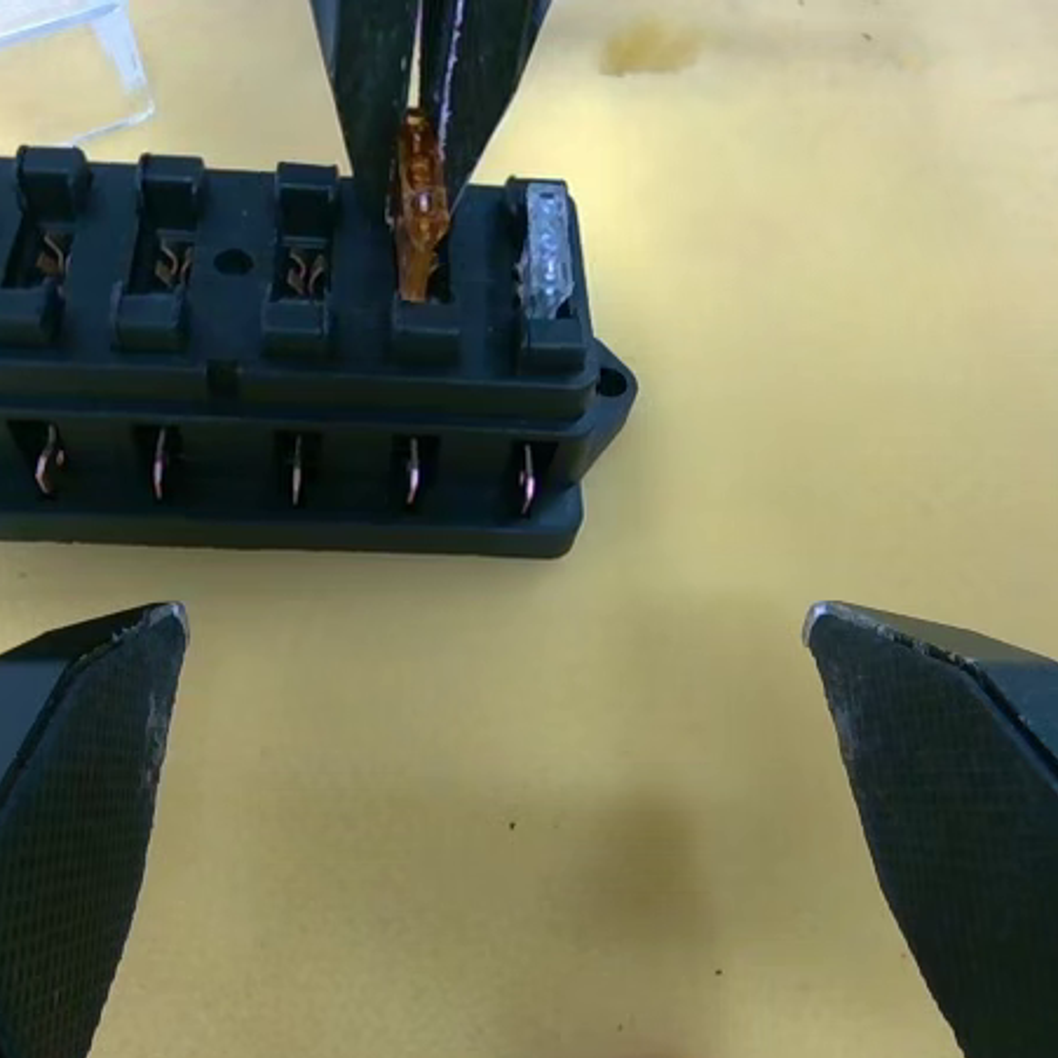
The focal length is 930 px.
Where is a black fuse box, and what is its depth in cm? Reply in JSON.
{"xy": [163, 350], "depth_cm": 10.1}
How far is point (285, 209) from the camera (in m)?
0.111
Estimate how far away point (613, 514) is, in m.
0.125
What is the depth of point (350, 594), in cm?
11.8
